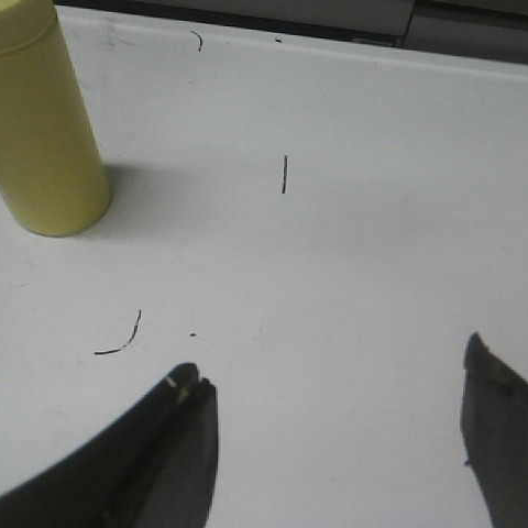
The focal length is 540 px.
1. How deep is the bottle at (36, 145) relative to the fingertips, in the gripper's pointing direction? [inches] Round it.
8 inches
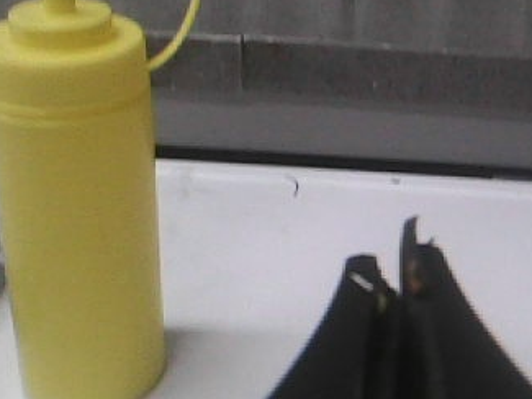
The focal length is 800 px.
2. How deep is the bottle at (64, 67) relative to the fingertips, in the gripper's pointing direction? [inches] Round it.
7 inches
